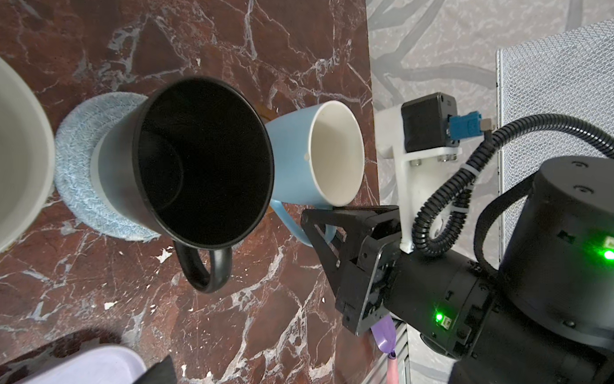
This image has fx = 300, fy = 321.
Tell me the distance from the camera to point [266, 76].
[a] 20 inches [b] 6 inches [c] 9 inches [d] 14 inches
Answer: [d]
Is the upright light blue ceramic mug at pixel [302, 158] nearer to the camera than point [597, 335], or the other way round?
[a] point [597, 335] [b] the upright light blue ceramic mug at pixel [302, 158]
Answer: [a]
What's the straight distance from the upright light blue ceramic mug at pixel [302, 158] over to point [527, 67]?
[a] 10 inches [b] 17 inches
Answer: [b]
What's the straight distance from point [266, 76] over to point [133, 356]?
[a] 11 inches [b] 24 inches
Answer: [a]
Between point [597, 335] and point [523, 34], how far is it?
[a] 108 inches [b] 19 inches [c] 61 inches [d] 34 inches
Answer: [b]
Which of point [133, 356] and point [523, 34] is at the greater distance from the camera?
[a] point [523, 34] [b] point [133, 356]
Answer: [a]
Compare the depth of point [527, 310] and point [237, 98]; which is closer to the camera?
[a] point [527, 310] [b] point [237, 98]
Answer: [a]
